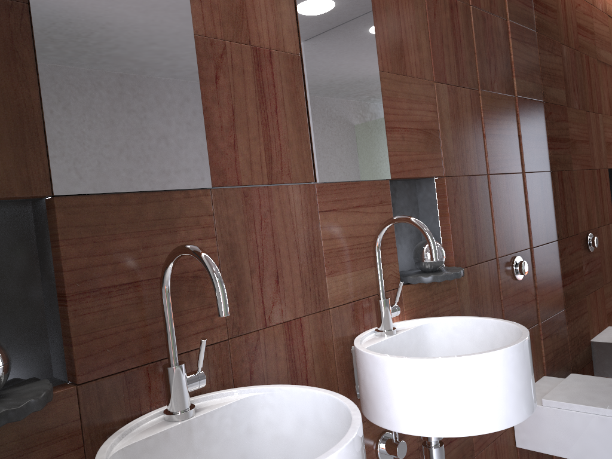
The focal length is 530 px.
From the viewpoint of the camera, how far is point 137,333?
96cm

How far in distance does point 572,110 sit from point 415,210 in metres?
1.04

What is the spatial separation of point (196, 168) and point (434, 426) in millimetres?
727

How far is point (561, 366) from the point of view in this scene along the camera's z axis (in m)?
2.36

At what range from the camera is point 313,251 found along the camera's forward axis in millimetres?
1305

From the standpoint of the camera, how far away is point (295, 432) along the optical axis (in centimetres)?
102

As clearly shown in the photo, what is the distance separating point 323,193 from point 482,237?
85 cm

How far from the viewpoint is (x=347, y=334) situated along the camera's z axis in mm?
1372

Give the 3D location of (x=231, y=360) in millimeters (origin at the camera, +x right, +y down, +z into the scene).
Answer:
(-156, 275, 1110)

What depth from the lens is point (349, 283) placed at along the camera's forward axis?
139 centimetres

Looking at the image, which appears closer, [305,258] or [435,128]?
[305,258]

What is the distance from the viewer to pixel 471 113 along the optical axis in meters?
1.94

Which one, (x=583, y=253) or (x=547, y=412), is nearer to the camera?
(x=547, y=412)

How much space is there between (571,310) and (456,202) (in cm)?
103

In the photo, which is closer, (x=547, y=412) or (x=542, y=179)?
(x=547, y=412)

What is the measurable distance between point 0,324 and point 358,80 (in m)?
1.04

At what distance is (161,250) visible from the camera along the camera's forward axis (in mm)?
1011

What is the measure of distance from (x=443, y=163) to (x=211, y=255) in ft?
3.24

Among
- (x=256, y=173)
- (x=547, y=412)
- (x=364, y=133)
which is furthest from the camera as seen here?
(x=547, y=412)

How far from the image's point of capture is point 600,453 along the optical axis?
1800mm

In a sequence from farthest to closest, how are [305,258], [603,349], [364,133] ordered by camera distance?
[603,349] → [364,133] → [305,258]

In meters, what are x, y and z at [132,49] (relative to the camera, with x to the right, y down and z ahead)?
(-0.32, -0.34, 0.99)

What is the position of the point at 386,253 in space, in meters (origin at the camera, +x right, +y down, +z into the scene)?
(0.23, 0.07, 1.51)
